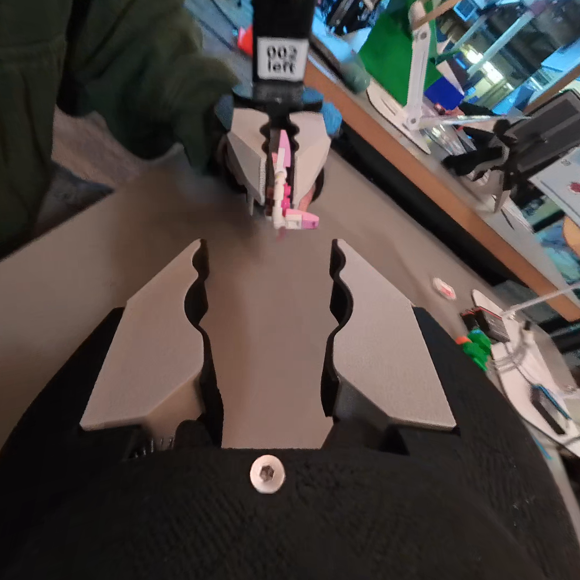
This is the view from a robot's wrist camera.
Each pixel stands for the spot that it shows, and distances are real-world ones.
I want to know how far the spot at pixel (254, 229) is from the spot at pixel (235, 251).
~4.3 centimeters
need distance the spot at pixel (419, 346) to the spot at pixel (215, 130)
~27.8 centimeters
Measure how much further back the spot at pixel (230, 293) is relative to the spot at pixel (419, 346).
~15.3 centimeters
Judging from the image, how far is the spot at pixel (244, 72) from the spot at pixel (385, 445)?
~291.1 centimeters
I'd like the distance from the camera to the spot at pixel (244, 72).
~229.7 centimeters
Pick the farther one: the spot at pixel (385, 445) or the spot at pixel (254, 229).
the spot at pixel (254, 229)
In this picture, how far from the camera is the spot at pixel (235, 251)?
~26.0 centimeters
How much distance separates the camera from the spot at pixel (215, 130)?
~27.4 centimeters
